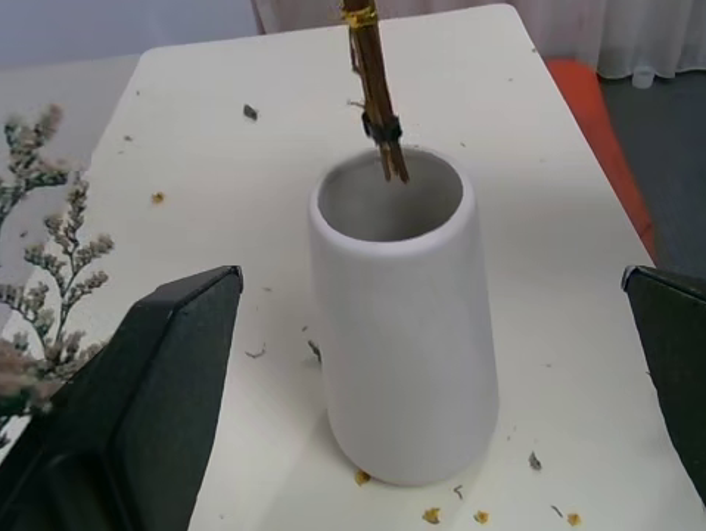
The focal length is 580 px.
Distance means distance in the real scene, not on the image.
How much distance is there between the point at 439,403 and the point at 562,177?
24.4cm

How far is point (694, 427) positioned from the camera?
8.3cm

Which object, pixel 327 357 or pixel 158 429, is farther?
pixel 327 357

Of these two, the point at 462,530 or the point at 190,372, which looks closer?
the point at 190,372

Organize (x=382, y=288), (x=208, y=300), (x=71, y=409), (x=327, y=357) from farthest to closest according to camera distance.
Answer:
(x=327, y=357)
(x=382, y=288)
(x=208, y=300)
(x=71, y=409)

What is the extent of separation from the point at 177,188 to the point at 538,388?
308 mm

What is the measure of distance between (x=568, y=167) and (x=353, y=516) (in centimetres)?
28.3

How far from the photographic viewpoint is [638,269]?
100 millimetres

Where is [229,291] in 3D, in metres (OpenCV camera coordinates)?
(-0.021, 0.004, 0.099)

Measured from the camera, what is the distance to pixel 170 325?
0.076 m

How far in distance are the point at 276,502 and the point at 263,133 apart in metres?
0.320

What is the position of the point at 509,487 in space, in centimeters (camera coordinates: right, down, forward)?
(6.9, 9.9, 25.8)

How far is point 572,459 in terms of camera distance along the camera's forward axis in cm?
26.2

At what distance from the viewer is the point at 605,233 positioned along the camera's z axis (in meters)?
0.359

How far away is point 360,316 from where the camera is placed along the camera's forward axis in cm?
20.1

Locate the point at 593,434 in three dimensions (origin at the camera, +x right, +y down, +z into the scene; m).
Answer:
(0.112, 0.079, 0.268)

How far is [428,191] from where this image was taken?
0.218 m

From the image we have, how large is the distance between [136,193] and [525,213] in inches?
11.52

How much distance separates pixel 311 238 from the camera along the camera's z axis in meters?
0.201

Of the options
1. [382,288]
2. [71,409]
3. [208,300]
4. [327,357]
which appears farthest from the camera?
[327,357]

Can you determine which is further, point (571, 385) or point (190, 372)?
point (571, 385)

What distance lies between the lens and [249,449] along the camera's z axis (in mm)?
290
